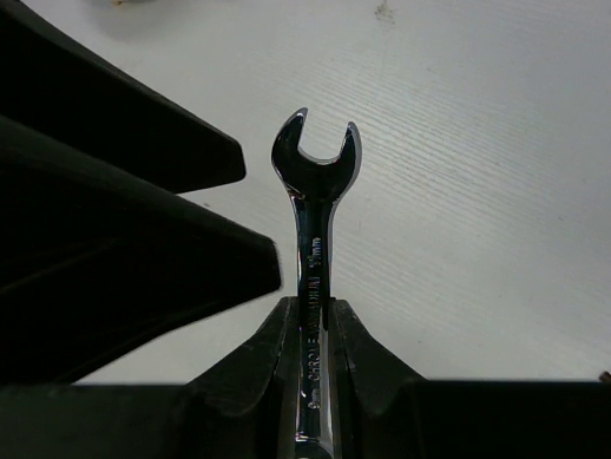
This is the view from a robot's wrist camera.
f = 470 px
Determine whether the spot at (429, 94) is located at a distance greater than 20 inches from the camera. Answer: nope
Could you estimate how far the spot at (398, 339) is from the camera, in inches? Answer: 11 inches
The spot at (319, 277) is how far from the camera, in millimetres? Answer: 140 millimetres
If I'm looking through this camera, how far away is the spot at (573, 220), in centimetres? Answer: 26 centimetres
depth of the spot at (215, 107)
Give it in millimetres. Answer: 368 millimetres
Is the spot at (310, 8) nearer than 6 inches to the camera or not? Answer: nope
